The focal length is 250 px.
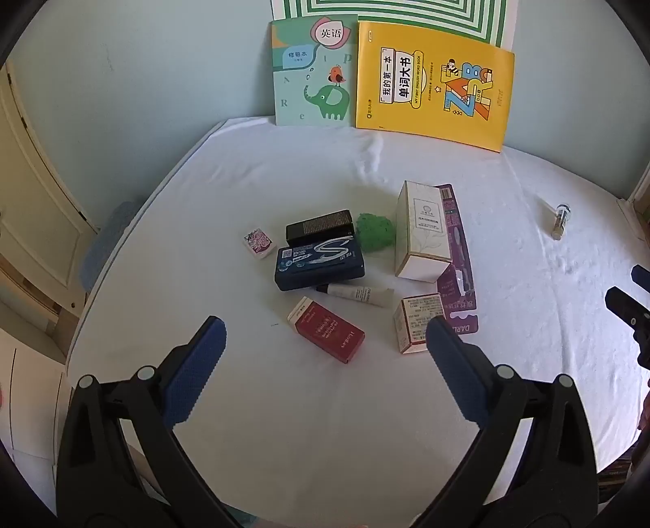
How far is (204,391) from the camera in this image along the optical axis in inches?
7.96

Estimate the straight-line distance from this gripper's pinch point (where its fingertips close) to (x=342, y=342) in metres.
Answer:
0.089

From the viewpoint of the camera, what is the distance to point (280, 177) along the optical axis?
38.2cm

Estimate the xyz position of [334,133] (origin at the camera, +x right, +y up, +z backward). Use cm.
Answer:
(1.7, 24.2, -46.0)

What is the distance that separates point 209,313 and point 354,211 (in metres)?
0.220

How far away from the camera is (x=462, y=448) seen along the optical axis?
0.157 meters

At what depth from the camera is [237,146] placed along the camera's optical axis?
0.458m

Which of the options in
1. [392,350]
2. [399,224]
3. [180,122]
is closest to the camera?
[392,350]

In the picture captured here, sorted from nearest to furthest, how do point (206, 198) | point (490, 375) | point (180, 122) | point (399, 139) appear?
point (490, 375), point (206, 198), point (399, 139), point (180, 122)

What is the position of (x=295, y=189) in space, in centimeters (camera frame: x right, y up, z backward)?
(-4.6, 9.6, -36.1)

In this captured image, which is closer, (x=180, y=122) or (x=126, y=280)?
(x=126, y=280)

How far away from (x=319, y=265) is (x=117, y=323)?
0.288m

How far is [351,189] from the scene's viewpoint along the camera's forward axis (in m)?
0.354

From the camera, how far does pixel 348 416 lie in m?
0.190

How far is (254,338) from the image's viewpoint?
23.6cm

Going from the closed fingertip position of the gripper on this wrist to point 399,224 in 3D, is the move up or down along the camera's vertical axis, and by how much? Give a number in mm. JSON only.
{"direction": "up", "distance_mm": 70}

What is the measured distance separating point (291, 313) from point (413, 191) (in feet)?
0.629

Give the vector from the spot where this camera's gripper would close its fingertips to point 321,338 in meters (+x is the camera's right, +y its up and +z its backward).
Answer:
(-0.004, -0.038, -0.082)

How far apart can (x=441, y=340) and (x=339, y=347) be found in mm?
129

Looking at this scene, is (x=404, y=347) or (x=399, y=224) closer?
(x=404, y=347)

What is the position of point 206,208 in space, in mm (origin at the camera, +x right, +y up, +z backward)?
(-184, 70, -353)

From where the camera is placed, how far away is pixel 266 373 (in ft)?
0.705

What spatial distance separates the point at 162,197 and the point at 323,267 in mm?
353

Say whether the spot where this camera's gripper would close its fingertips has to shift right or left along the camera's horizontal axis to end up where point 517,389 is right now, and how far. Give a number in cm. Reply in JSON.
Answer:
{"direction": "right", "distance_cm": 5.8}

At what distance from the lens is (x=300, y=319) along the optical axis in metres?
0.222

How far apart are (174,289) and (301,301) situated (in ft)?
0.562
